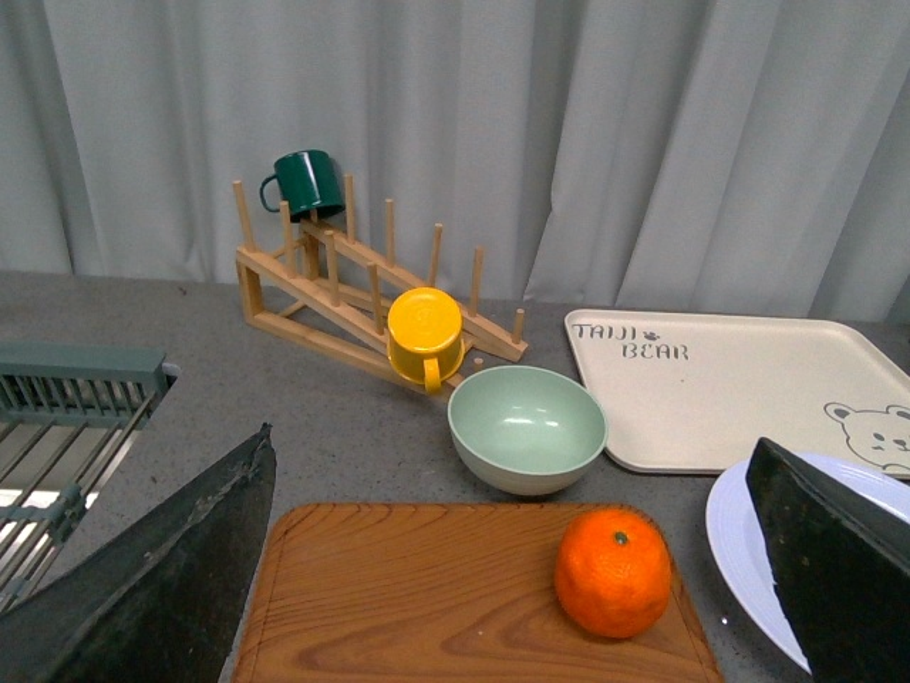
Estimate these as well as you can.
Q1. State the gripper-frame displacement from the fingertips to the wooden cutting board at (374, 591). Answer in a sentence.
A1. Head 65 mm left, 272 mm down and 176 mm forward.

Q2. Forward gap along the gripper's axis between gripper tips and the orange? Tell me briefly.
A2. Close to 153 mm.

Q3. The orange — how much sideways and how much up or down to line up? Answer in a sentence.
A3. The offset is 87 mm right and 218 mm down.

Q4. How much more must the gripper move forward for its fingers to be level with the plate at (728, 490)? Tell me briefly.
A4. 266 mm along the approach axis.

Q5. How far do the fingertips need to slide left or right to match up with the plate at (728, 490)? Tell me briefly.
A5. For the plate at (728, 490): 216 mm right.

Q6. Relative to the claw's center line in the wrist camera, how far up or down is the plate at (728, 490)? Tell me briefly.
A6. Roughly 265 mm down.

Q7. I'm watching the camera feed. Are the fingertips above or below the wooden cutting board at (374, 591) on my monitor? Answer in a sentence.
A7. The fingertips appear above the wooden cutting board at (374, 591) in the camera image.

